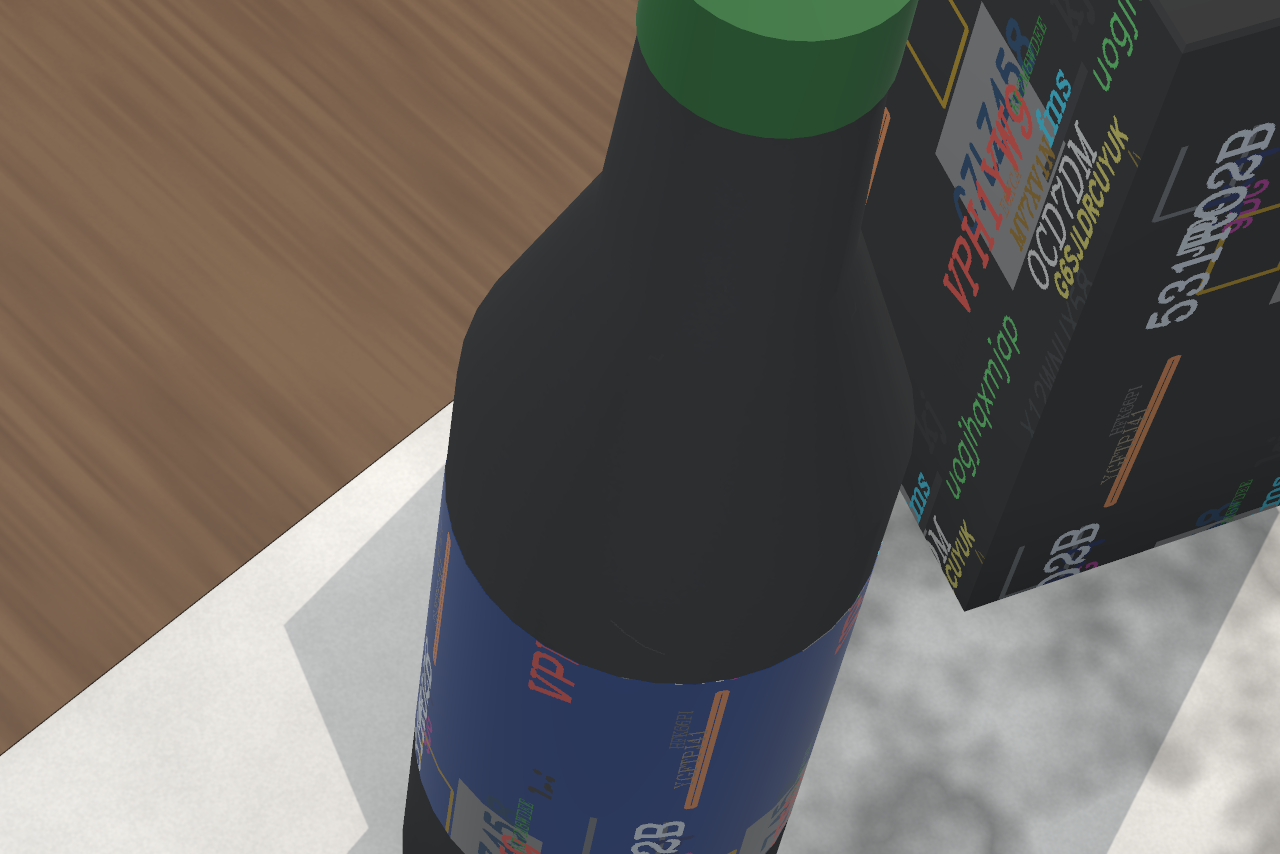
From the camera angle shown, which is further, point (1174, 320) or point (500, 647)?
point (1174, 320)

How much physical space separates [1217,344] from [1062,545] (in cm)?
5.7

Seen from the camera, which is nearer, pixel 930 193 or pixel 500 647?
pixel 500 647

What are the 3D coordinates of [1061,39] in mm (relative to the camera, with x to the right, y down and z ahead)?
(61, -56, 493)

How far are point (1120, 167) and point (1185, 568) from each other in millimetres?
134

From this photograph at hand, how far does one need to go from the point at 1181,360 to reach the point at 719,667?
12.9 cm

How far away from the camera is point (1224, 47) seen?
46.4cm

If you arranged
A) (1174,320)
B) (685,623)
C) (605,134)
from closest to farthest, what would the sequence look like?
(685,623), (1174,320), (605,134)

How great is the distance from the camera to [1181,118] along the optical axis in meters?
0.475

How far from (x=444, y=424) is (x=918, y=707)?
97 mm

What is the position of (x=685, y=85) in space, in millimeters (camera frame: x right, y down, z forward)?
(5, -37, 371)

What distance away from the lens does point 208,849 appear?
0.553m

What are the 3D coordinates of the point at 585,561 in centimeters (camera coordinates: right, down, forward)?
(-0.7, 1.7, 42.8)

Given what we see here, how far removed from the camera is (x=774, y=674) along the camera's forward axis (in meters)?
0.454

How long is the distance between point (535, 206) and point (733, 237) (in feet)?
0.793

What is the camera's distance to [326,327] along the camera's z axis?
1.997ft

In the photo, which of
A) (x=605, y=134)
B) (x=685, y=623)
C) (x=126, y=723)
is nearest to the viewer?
(x=685, y=623)

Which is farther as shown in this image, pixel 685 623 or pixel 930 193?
pixel 930 193

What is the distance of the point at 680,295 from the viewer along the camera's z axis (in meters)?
0.399

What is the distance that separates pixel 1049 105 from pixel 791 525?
0.348 feet

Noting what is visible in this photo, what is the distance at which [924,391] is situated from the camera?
57.9 centimetres

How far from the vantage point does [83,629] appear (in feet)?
1.875

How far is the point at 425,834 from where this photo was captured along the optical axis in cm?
52.8
